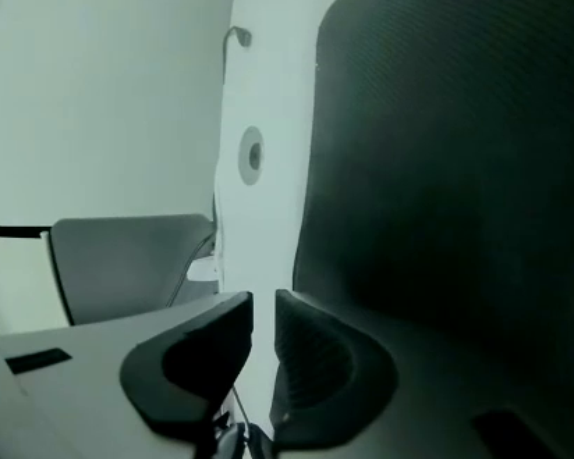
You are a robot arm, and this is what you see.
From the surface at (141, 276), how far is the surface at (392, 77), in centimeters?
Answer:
Taking depth into account, the surface at (141, 276) and the surface at (392, 77) are 37.3 cm apart.
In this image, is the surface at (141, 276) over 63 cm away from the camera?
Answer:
no
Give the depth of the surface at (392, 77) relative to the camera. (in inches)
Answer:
The z-distance from the camera to the surface at (392, 77) is 3.4 in.
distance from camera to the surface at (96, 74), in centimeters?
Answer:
The distance from the camera to the surface at (96, 74) is 30.4 cm.
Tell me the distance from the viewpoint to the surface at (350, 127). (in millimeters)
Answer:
The surface at (350, 127) appears at a camera distance of 116 mm.
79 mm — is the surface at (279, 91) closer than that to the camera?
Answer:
no
